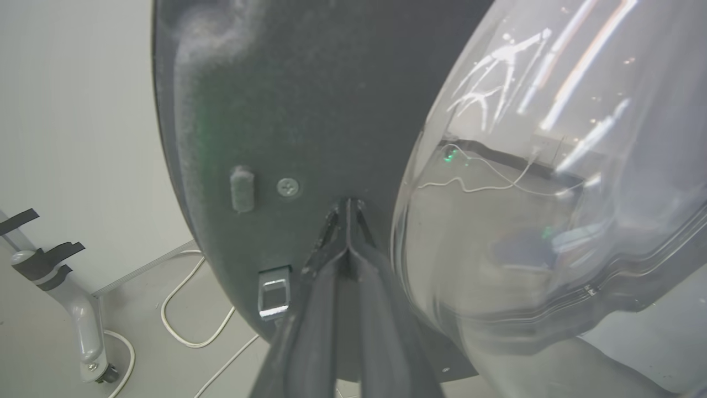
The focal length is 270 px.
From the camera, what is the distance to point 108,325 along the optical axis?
0.63 meters

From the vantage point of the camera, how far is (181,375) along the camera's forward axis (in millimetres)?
542

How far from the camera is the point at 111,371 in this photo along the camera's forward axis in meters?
0.53

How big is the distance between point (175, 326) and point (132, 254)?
230 mm

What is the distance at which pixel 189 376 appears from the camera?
1.775ft

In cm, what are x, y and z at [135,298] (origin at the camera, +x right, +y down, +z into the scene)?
(-58.2, 28.6, 70.6)

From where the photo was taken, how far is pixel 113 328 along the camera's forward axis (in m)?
0.63

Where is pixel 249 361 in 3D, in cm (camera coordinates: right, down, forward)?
(-21.6, 35.5, 55.9)

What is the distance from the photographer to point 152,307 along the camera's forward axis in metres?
0.68

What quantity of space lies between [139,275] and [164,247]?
5.17 inches

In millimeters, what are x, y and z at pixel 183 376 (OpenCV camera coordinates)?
(-348, 381, 540)

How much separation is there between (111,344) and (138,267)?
0.611 feet

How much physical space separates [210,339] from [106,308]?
1.099 feet

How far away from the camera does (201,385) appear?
52.6cm

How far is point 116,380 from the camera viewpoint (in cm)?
53.0

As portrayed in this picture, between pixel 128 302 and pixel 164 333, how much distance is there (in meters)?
0.17

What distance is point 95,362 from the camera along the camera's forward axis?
0.50 meters
